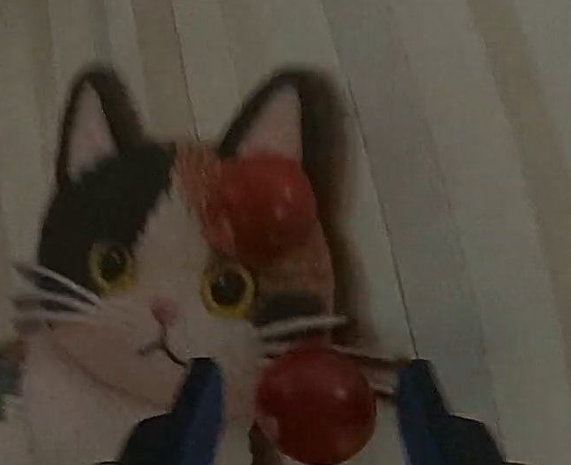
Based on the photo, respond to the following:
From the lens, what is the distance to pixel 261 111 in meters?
0.15

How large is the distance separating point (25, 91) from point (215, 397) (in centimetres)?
13.1

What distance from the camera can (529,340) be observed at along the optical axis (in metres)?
0.13

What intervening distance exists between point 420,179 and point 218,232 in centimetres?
5.3

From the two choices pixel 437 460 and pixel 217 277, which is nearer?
pixel 437 460

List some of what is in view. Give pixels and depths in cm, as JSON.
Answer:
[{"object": "cat-shaped mat", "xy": [102, 340], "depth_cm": 16.2}]

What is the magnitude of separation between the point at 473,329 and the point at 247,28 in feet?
0.34

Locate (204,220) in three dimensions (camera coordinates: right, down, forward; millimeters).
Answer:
(-23, -3, 151)

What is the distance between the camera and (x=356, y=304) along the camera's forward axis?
139mm

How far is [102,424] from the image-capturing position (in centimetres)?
16.2

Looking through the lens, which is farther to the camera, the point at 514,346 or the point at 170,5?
the point at 170,5

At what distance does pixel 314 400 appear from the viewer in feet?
0.40

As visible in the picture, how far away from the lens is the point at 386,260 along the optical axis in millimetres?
137

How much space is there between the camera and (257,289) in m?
0.15

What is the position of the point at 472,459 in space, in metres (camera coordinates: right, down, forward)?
(0.031, 0.038, 0.081)

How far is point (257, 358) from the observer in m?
0.15

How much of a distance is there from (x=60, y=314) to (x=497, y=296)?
0.13 meters

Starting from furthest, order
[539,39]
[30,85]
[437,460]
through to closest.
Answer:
[30,85]
[539,39]
[437,460]
